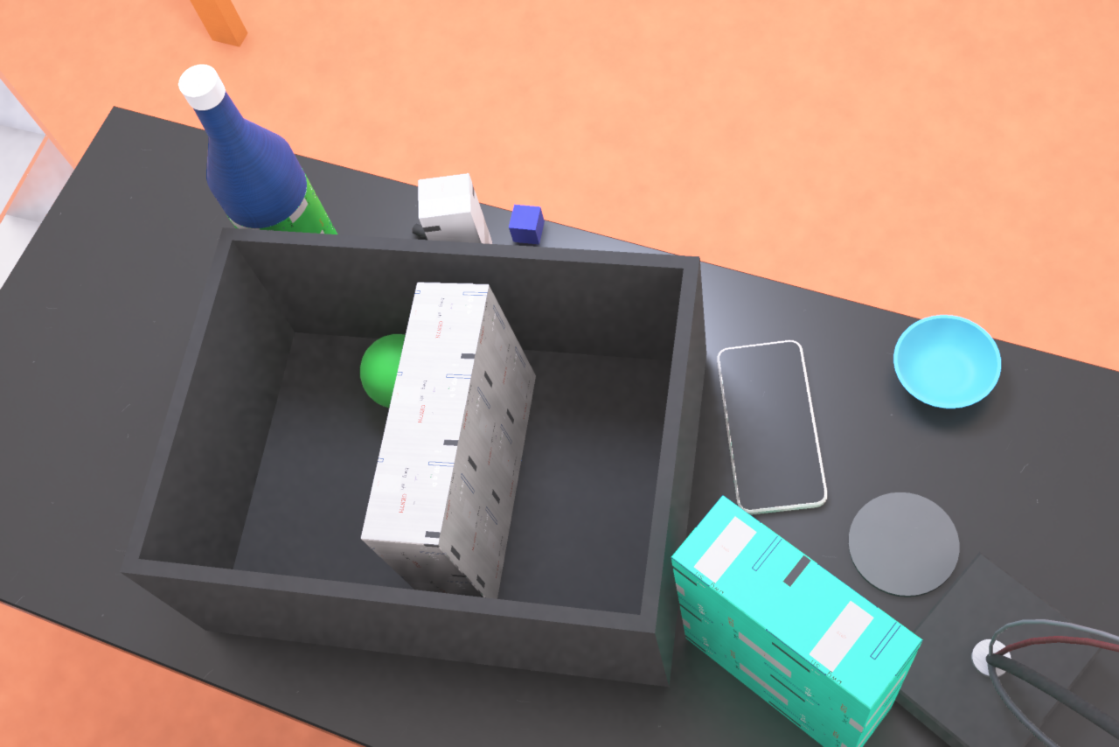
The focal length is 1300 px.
Question: Quick one: the block @ (526, 224) or the box @ (789, 628), which is farther out from the camera? Tell me briefly.
Answer: the block

Question: Can you tell how far the bowl @ (947, 361) is from the camera in centimeters? Tell me briefly.
Answer: Around 113.2 centimetres.

Question: camera to the bottle @ (251, 164) distance pls
Answer in centimeters. Tell me briefly.
Answer: Maybe 105.7 centimetres.

